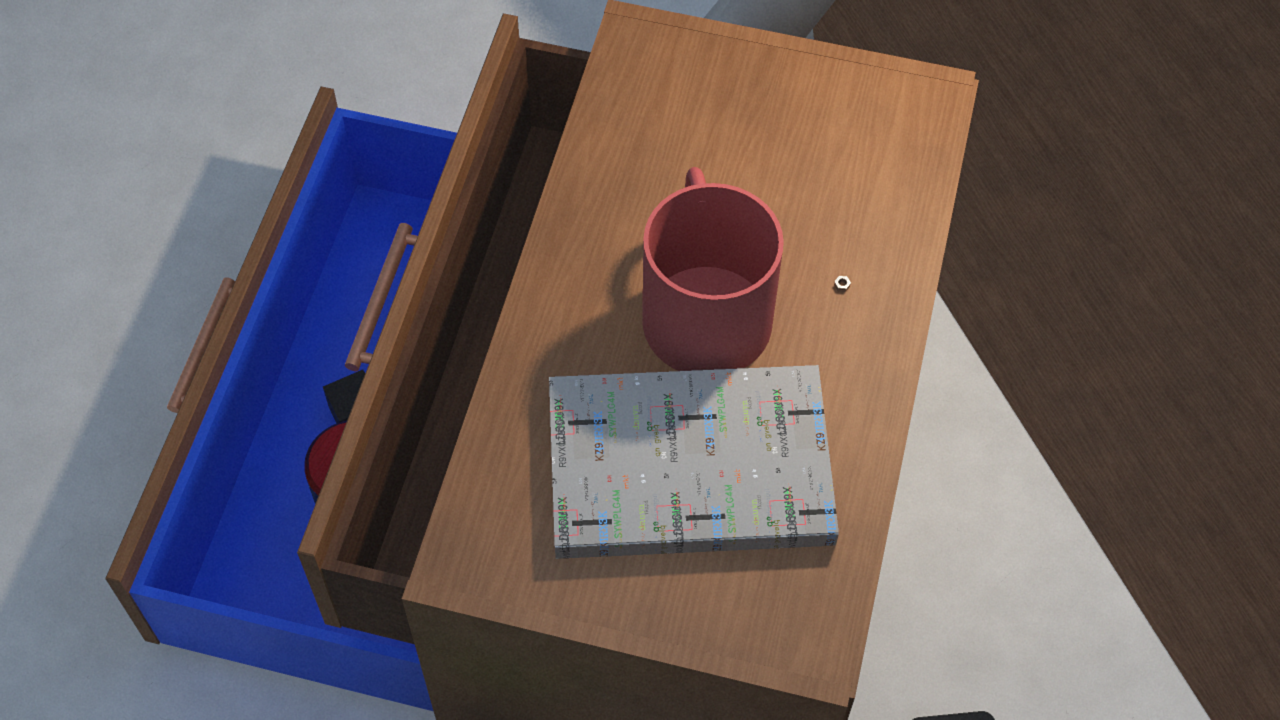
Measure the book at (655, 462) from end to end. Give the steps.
Physical span ~ 17.9 cm
Edges: (552, 467), (828, 454)
Span in pixels = sqrt((828 - 552)**2 + (467 - 454)**2) = 276 px
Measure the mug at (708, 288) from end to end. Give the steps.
Physical span ~ 12.3 cm
Edges: (700, 369), (719, 184)
Span in pixels = sqrt((719 - 700)**2 + (369 - 184)**2) = 186 px
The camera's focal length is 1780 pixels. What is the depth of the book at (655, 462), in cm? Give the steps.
Distance from the camera = focal length * physical span / span in pixels = 1780 * 17.9 / 276 = 115.4 cm
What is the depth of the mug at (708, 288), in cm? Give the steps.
Distance from the camera = focal length * physical span / span in pixels = 1780 * 12.3 / 186 = 117.7 cm
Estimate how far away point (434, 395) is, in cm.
134.6
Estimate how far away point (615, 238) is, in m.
1.255
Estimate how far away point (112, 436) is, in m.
1.509
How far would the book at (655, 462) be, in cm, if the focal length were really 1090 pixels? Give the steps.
Distance from the camera = focal length * physical span / span in pixels = 1090 * 17.9 / 276 = 70.7 cm
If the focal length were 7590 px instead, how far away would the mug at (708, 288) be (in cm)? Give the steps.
Distance from the camera = focal length * physical span / span in pixels = 7590 * 12.3 / 186 = 501.9 cm
